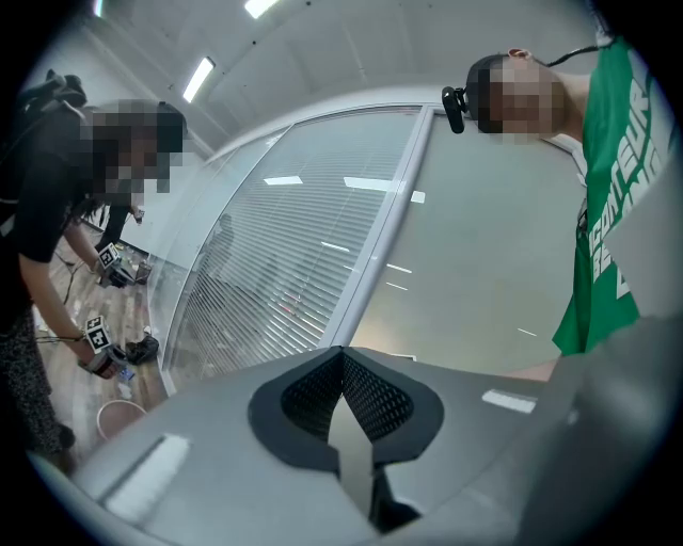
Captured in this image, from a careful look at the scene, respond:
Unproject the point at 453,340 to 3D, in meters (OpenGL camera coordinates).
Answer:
(0.264, -0.168, -0.319)

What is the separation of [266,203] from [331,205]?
1.346 feet

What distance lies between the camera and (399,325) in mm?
376

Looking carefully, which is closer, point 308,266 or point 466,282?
point 466,282

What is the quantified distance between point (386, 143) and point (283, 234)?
2.041ft

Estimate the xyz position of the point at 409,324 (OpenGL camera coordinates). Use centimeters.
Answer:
(16.7, -13.6, -36.9)

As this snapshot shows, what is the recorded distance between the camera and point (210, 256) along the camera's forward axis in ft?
2.675

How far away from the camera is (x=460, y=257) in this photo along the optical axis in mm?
373

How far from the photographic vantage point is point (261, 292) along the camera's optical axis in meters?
0.563

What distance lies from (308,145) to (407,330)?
3.616 ft

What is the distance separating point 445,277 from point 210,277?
3.474ft

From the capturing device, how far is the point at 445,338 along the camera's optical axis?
0.327 meters

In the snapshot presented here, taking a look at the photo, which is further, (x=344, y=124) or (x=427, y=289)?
(x=344, y=124)

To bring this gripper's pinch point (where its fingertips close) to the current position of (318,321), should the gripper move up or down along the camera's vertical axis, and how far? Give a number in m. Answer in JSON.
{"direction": "down", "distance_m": 0.094}

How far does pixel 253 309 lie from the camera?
0.552m

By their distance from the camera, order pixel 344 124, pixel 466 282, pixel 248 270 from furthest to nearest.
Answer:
pixel 344 124 → pixel 248 270 → pixel 466 282

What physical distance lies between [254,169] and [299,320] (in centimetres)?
120.9

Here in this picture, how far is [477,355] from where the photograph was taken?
0.284 metres

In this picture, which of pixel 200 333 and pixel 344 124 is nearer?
pixel 200 333

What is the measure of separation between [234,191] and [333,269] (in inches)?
43.66

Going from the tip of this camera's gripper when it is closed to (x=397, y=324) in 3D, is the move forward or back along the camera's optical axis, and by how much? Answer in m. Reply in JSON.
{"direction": "forward", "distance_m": 0.269}

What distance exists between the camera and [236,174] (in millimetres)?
1155

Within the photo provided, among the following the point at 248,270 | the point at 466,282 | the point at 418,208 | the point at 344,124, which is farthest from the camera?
the point at 344,124

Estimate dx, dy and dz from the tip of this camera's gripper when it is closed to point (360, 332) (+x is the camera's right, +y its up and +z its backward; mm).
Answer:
(41, -111, -295)

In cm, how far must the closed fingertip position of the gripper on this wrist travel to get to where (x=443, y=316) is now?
34.2

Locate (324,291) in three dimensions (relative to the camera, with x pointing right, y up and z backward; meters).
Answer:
(-0.050, -0.064, -0.470)

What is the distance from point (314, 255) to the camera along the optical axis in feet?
1.742
